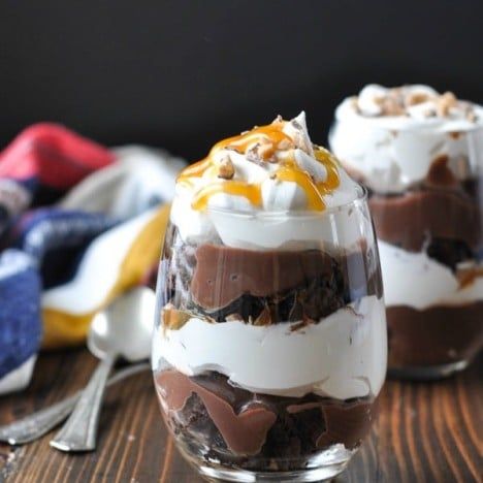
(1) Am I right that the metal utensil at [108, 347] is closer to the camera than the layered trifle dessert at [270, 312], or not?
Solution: no
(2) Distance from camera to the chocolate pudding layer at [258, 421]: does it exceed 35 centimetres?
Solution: yes
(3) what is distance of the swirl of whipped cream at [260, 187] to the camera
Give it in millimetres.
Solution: It's about 600 millimetres away.
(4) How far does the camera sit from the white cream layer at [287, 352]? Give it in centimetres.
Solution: The white cream layer at [287, 352] sits about 60.1 centimetres away.
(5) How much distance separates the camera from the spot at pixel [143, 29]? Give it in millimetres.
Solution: It's about 969 millimetres away.
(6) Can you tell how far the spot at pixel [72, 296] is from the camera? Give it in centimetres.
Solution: About 82.5 centimetres.
